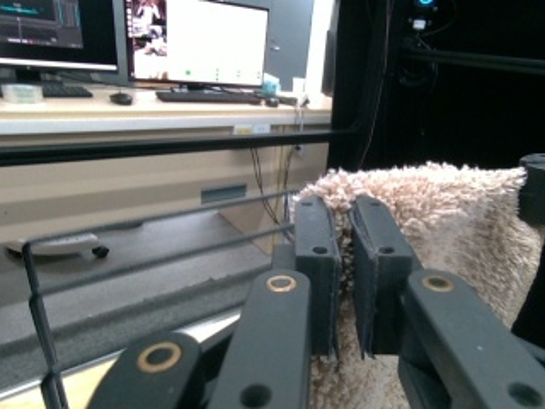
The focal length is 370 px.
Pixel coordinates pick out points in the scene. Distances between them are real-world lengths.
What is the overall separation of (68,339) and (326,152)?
129.6 cm

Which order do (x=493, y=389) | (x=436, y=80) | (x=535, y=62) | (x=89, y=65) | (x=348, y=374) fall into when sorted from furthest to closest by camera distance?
(x=89, y=65) > (x=436, y=80) > (x=535, y=62) > (x=348, y=374) > (x=493, y=389)

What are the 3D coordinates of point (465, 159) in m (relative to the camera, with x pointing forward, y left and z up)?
(1.285, -0.700, 0.163)

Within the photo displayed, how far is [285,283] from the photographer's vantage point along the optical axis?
72mm

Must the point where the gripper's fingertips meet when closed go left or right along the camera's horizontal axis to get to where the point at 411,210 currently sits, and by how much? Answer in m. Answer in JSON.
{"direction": "right", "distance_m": 0.030}

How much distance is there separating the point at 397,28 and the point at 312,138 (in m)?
0.492

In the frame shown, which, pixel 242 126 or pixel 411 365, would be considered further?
pixel 242 126

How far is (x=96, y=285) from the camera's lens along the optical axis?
5.188 feet

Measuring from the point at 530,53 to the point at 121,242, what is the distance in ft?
6.071

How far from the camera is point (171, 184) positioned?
4.865ft

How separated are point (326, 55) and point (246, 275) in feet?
7.249

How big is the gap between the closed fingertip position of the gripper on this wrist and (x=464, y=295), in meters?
0.052

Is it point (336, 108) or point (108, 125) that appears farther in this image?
point (336, 108)

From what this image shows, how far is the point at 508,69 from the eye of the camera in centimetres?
104.2

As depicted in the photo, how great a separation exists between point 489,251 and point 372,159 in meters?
1.387

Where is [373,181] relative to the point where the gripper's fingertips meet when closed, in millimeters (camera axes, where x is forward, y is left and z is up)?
(17, -18, 16)

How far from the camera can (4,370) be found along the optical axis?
118.5cm

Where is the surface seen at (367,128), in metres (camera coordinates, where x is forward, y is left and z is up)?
(1.422, -0.371, 0.296)

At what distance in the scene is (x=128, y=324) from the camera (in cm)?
139.4

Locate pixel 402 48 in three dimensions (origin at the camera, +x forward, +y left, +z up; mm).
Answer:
(1324, -480, 574)

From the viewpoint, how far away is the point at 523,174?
0.465 feet

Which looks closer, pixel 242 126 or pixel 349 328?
pixel 349 328

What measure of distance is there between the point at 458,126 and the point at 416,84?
0.757ft

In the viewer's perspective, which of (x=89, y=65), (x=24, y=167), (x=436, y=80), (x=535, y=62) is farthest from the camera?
(x=89, y=65)

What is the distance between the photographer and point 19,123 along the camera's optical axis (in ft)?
3.580

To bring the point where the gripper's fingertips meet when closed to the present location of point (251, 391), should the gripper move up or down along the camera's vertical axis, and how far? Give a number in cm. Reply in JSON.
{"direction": "down", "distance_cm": 1.7}

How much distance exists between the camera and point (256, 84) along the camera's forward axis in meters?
1.820
